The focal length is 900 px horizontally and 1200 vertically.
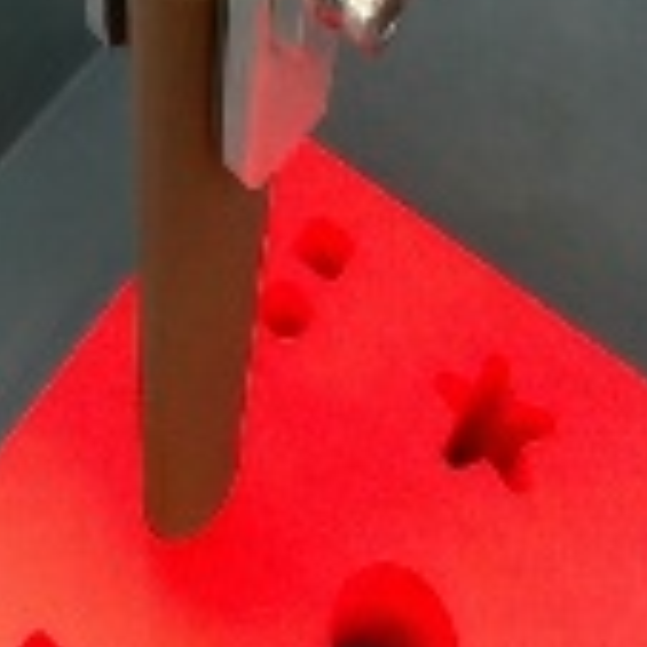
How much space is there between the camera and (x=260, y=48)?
12.1 cm

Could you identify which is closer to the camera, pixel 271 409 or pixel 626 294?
pixel 271 409

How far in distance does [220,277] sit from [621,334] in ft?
0.766

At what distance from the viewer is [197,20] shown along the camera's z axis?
12.4 cm

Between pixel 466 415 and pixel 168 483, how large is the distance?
0.393 ft

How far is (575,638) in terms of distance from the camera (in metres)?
0.266

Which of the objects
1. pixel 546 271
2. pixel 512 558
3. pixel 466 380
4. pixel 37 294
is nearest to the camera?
pixel 512 558

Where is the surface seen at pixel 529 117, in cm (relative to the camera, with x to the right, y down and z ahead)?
(7.9, -6.1, 36.4)

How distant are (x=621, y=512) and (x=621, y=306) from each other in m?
0.092

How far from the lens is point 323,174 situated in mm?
329

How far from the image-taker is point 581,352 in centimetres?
31.1

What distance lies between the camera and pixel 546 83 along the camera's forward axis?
1.185 feet

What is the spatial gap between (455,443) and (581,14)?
0.135m

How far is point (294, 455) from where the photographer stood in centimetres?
27.7

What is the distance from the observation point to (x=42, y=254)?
1.165 ft

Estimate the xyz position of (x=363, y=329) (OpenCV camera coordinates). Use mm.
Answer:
(12, 1, 302)

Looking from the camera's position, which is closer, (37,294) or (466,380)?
(466,380)

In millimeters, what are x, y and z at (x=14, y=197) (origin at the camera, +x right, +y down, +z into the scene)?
(-132, -40, 366)

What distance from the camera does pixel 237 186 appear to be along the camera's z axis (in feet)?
0.502

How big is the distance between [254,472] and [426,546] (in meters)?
0.052

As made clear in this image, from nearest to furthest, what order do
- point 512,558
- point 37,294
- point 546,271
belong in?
1. point 512,558
2. point 37,294
3. point 546,271

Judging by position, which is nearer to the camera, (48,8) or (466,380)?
(466,380)

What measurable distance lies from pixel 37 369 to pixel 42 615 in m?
0.106
